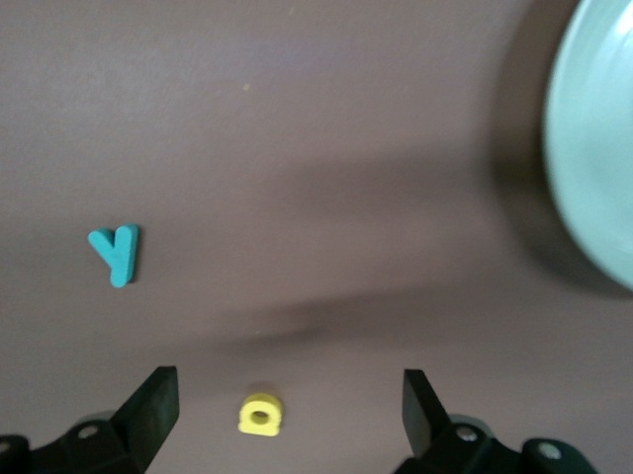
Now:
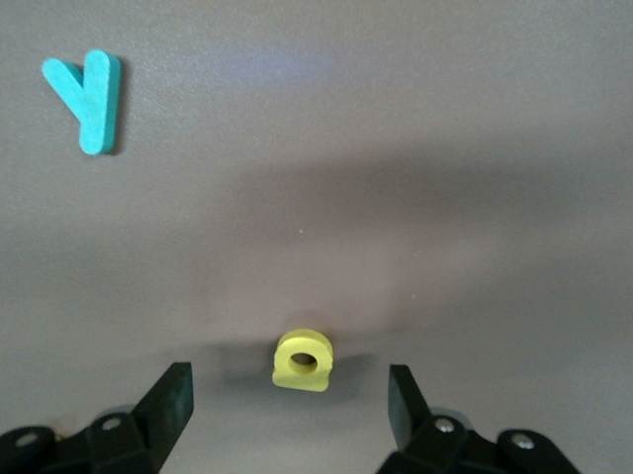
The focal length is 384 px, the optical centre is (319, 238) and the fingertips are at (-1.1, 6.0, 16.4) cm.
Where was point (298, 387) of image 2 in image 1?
[256, 433]
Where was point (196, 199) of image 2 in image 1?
[192, 312]
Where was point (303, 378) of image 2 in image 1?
[260, 427]
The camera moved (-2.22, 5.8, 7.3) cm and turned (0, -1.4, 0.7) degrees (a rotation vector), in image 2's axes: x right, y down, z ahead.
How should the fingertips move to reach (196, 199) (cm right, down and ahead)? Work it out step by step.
Match in image 1: (192, 312)
Lens distortion: small
Without the rotation = (192, 312) rotated by (0, 1.4, -0.7) degrees = (203, 313)
Parallax in y = 313 − 199 = 114 px
Pixels from centre = 313 − 238 = 75 px
Depth = (focal length × move down − pixels from centre × move ahead) / parallax = (384 × 5.8 − 75 × 7.3) / 114 = (2227.2 − 547.5) / 114 = 1679.7 / 114 = 14.7 cm
Right of the camera = (x − centre x) × depth / focal length = (196 − 319) × 14.7 / 384 = -4.7 cm
Down from the camera = (y − centre y) × depth / focal length = (199 − 238) × 14.7 / 384 = -1.5 cm
Offset = (right, down, depth) − fingertips = (-4.7, -1.5, 14.7) − (-1.1, 6.0, 16.4) = (-3.6, -7.5, -1.7) cm
Between the fingers? no
